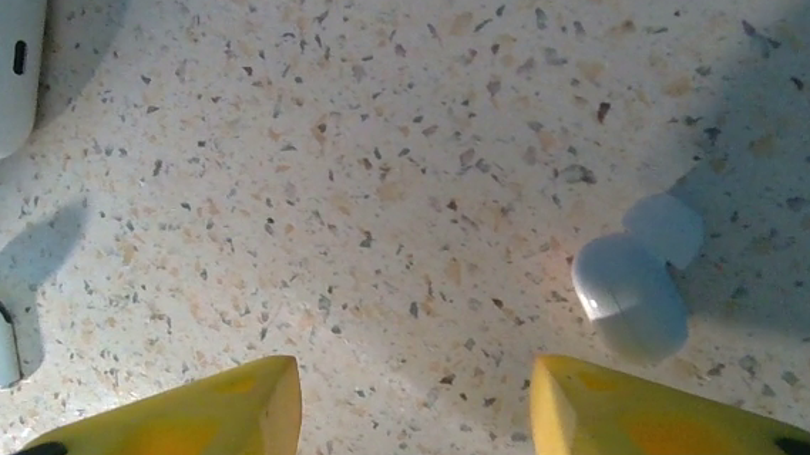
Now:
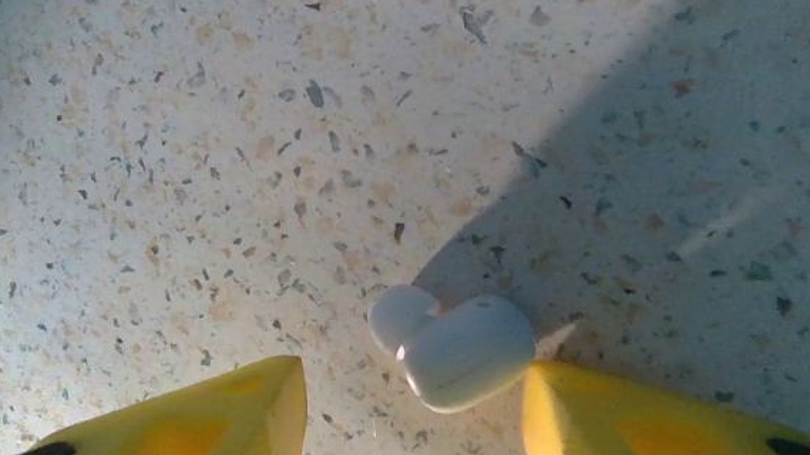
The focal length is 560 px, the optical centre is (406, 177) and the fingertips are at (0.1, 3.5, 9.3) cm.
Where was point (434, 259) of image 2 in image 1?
[640, 140]
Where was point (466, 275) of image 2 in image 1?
[674, 156]
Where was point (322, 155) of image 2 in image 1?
[525, 32]
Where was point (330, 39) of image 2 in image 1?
out of view
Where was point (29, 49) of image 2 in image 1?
out of view
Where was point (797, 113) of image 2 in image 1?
out of view
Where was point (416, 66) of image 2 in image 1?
out of view
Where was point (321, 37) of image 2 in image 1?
out of view
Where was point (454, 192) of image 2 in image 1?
[671, 72]
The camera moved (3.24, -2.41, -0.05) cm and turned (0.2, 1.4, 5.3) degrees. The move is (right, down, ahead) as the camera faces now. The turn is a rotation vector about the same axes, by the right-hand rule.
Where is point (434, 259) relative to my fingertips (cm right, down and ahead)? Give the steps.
Match in image 1: (640, 140)
Lens distortion: small
Corrected for the turn = (640, 140) rotated by (-0.2, -1.4, -5.3) degrees = (620, 122)
Disparity in x = 620 - 434 = 186 px
Pixels from centre = 620 - 406 = 214 px
Depth = (focal length × move right - pixels from centre × move ahead) / disparity = (560 × 3.24 - 214 × (-0.05)) / 186 = (1814.4 - (-10.7)) / 186 = 1825.1 / 186 = 9.8 cm
Right of the camera = (x - centre x) × depth / focal length = (434 - 406) × 9.8 / 560 = 0.5 cm
Down from the camera = (y - centre y) × depth / focal length = (259 - 177) × 9.8 / 560 = 1.4 cm
From the fingertips = (right, down, depth) - fingertips = (0.5, 1.4, 9.8) - (0.1, 3.5, 9.3) = (0.4, -2.1, 0.5) cm
Between the fingers? maybe
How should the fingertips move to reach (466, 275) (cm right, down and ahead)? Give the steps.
Match in image 1: (674, 156)
Lens distortion: small
Corrected for the turn = (674, 156) rotated by (-0.2, -1.4, -5.3) degrees = (654, 134)
Disparity in x = 654 - 466 = 188 px
Pixels from centre = 654 - 406 = 248 px
Depth = (focal length × move right - pixels from centre × move ahead) / disparity = (560 × 3.24 - 248 × (-0.05)) / 188 = (1814.4 - (-12.4)) / 188 = 1826.8 / 188 = 9.7 cm
Right of the camera = (x - centre x) × depth / focal length = (466 - 406) × 9.7 / 560 = 1.0 cm
Down from the camera = (y - centre y) × depth / focal length = (275 - 177) × 9.7 / 560 = 1.7 cm
From the fingertips = (right, down, depth) - fingertips = (1.0, 1.7, 9.7) - (0.1, 3.5, 9.3) = (0.9, -1.8, 0.4) cm
Between the fingers? maybe
